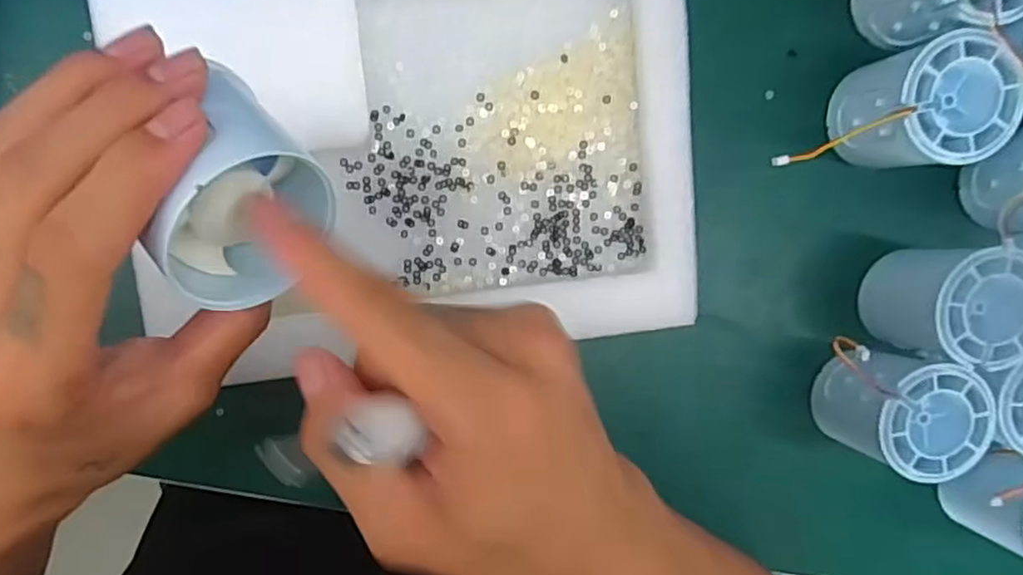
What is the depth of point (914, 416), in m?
0.303
